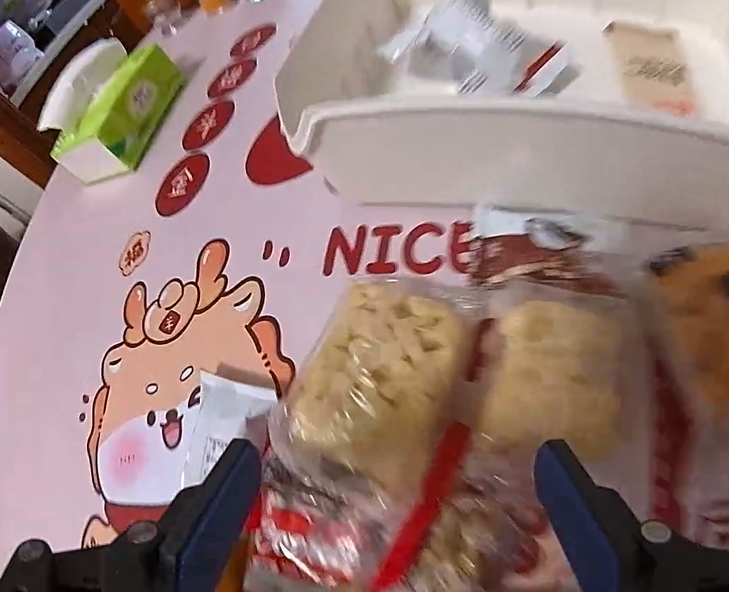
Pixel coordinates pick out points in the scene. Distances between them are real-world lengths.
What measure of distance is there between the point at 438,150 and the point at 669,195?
11.4 centimetres

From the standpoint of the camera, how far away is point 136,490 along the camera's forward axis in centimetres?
22.8

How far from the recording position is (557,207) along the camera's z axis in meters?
0.203

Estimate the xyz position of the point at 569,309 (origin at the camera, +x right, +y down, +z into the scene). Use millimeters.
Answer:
(88, 5, 170)

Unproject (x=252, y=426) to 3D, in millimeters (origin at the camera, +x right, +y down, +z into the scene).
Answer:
(-57, 65, 205)

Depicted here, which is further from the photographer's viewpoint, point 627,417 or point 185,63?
point 185,63

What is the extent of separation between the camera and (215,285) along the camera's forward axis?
0.267 m

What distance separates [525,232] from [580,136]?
0.059 metres

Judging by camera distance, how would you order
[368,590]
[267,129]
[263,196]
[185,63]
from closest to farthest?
1. [368,590]
2. [263,196]
3. [267,129]
4. [185,63]

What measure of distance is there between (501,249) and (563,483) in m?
0.132

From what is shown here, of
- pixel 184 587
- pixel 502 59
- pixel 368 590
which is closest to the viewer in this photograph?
pixel 184 587

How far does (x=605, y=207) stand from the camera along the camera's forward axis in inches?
7.44

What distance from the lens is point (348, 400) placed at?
6.33 inches

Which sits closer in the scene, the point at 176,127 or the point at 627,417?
the point at 627,417

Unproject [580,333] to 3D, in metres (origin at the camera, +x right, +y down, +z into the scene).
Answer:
(0.090, 0.015, 0.163)

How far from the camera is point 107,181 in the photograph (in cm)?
37.8

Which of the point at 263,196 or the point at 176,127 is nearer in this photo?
the point at 263,196

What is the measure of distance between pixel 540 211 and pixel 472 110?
76 millimetres

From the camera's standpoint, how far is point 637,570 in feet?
0.183

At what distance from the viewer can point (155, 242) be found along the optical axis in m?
0.307

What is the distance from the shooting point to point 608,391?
15.0cm

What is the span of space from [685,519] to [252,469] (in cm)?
18.7

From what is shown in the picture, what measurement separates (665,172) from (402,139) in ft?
0.393
